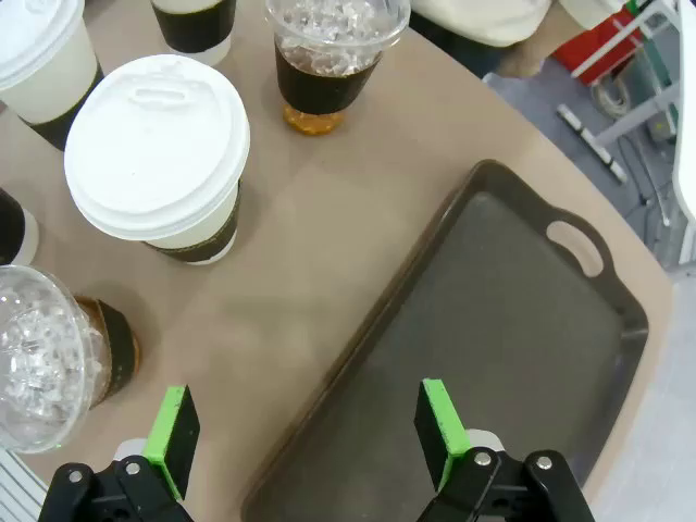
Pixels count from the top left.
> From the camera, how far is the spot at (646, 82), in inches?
73.2 inches
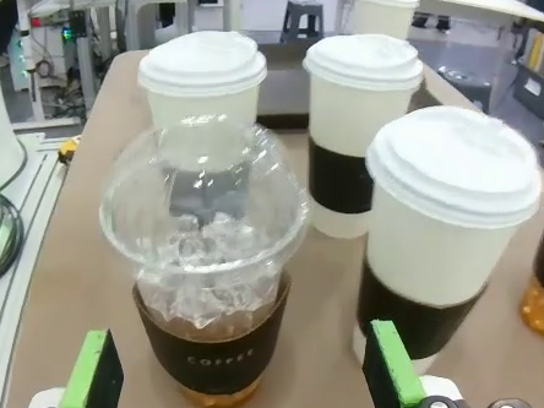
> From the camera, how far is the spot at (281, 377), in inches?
11.0 inches
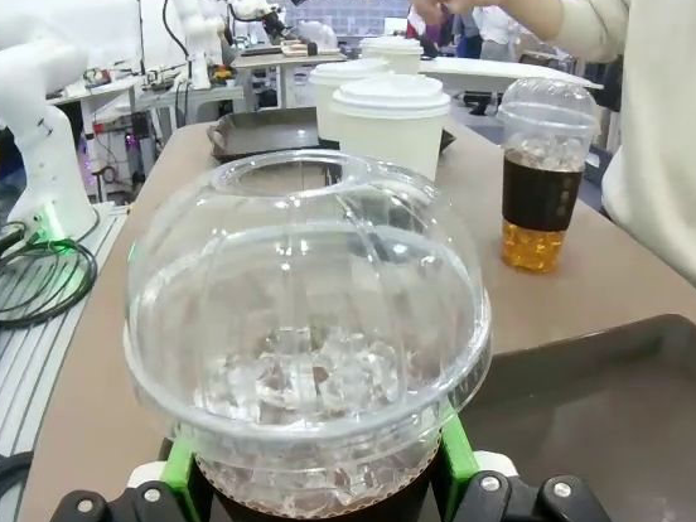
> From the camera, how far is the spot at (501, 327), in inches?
13.4 inches
